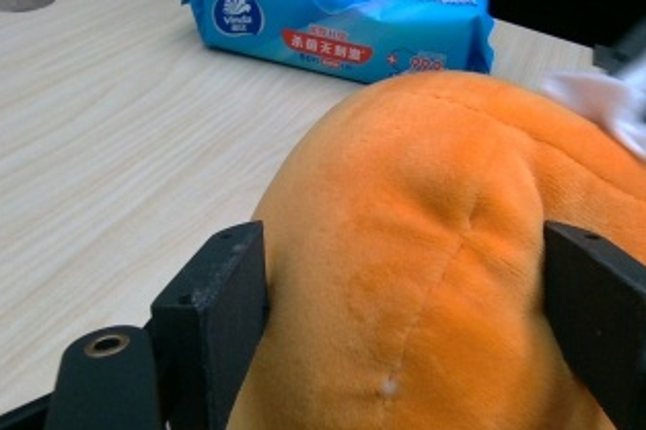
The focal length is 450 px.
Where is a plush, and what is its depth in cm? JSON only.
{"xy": [408, 375], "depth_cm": 8.0}
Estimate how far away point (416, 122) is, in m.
0.098
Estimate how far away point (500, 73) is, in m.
0.352
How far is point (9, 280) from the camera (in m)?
0.176
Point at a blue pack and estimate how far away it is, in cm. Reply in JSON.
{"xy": [367, 29], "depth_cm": 28.2}
